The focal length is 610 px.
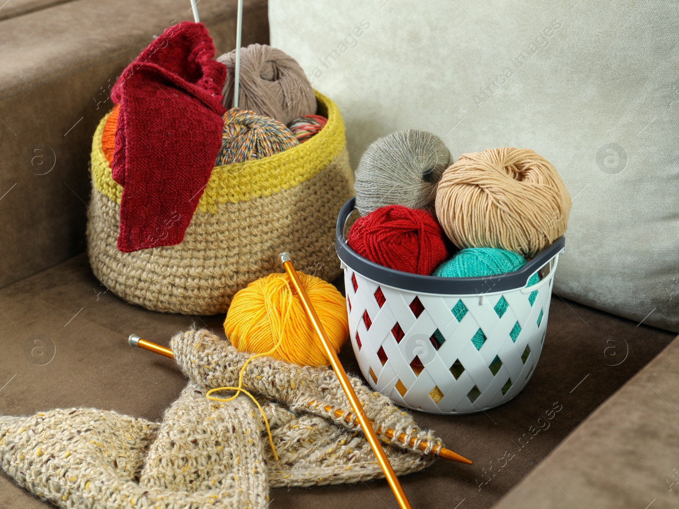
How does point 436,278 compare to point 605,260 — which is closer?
point 436,278

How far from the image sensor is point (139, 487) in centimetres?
56

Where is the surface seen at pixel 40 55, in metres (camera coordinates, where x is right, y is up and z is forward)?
(-0.48, 0.32, 0.96)

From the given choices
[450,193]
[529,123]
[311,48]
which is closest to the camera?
[450,193]

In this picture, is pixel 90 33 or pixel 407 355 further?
pixel 90 33

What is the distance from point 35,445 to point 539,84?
0.72m

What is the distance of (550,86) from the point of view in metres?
0.78

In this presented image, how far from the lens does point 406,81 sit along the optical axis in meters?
0.92

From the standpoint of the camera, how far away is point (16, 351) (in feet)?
2.64

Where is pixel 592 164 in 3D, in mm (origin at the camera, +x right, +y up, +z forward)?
(314, 111, 767)

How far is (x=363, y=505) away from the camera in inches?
23.2

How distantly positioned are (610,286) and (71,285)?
791mm

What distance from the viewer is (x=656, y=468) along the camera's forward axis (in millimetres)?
376

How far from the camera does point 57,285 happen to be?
96 cm

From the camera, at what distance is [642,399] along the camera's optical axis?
429mm

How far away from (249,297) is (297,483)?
27 centimetres

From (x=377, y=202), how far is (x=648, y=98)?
333mm

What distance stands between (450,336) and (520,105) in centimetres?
35

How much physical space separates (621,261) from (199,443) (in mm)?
553

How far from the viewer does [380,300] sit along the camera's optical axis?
665 mm

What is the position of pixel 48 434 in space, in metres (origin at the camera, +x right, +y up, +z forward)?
(-0.30, -0.19, 0.62)

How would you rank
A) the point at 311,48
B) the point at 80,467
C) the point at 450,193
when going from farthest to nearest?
the point at 311,48 → the point at 450,193 → the point at 80,467
